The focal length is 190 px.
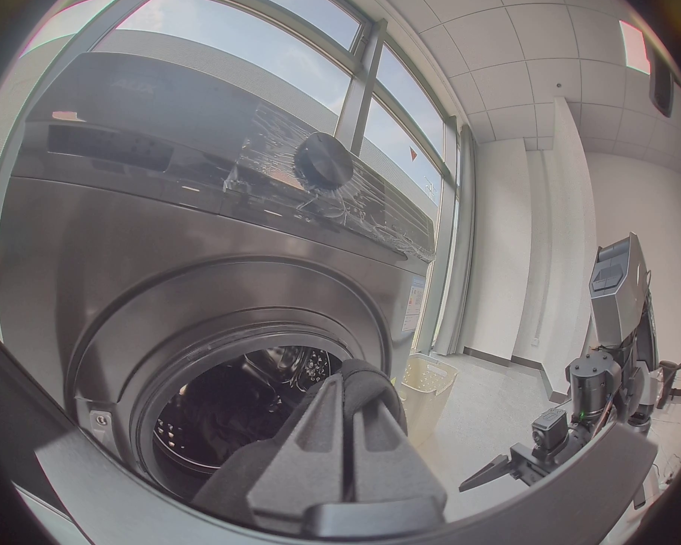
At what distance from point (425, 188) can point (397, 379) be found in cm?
180.7

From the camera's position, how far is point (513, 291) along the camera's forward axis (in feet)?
5.44

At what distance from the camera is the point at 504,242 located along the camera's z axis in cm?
176.2

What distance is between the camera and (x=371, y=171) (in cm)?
24.5

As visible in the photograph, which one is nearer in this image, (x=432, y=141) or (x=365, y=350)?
(x=365, y=350)

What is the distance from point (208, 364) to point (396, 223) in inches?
11.25

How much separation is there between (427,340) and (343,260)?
6.774 ft

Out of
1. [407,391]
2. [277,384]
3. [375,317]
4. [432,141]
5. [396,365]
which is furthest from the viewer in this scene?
[432,141]

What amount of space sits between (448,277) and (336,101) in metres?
1.94

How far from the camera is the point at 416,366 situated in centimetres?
93.6

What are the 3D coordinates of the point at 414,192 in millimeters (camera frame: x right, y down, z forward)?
(625, -686, 1522)

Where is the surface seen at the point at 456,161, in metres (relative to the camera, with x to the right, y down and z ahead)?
(1.387, -1.346, 1.932)

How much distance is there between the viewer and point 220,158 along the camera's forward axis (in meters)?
0.12

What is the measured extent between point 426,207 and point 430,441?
5.903ft

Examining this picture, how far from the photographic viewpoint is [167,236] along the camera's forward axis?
110 mm

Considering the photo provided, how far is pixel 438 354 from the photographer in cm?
193.9

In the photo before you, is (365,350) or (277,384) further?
(277,384)

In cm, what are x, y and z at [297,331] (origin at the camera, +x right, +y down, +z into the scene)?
(-4.6, 6.4, 20.0)

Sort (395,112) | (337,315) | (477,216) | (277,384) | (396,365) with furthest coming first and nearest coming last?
(477,216)
(395,112)
(277,384)
(396,365)
(337,315)

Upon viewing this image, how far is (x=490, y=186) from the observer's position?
1908 millimetres

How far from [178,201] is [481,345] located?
8.451 ft

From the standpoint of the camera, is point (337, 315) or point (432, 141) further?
point (432, 141)

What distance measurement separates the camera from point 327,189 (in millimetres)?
188
